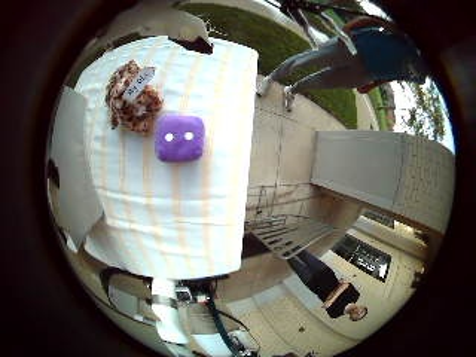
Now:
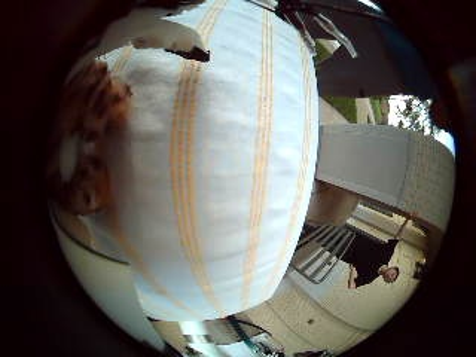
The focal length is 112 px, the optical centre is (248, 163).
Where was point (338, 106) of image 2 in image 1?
[336, 113]
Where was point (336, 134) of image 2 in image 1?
[331, 139]
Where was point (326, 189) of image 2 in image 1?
[322, 194]
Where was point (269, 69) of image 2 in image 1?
[219, 87]
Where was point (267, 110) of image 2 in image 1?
[215, 104]
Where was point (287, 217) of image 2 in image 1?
[229, 160]
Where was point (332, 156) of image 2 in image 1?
[327, 161]
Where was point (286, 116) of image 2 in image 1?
[226, 107]
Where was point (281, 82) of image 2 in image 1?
[225, 92]
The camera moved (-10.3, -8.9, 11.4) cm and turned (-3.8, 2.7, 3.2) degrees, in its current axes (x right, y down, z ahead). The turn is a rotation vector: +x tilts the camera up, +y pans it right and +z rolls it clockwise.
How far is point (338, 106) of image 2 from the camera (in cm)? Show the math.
Match in image 1: (336, 113)
Lens distortion: too large to triangulate
Depth by eye ≈ 153.5 cm
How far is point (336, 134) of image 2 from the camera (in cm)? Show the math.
Match in image 1: (331, 139)
Lens distortion: too large to triangulate
Depth by eye ≈ 117.7 cm
